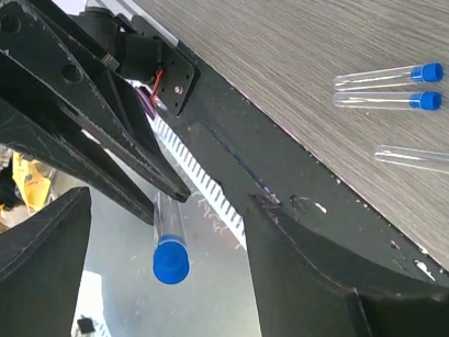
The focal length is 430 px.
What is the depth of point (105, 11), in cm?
53.3
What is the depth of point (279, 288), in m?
0.088
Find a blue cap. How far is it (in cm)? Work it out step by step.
Position in the image: (170, 259)
Edges: (171, 238), (171, 283)
Apparent size = 283 − 238 = 45 px
True size ≈ 1.5 cm
Distance = focal length × true size / apparent size = 430 × 1.5 / 45 = 14.3 cm
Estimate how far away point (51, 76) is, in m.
0.184
